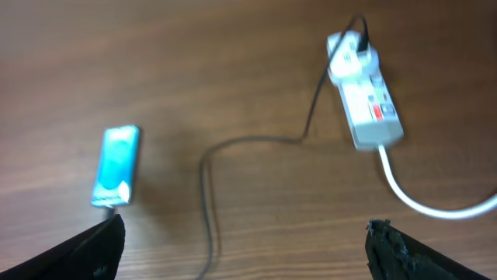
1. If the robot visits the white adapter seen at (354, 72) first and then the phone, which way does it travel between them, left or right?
left
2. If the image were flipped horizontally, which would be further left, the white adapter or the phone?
the white adapter
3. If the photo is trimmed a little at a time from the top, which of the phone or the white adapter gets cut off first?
the white adapter
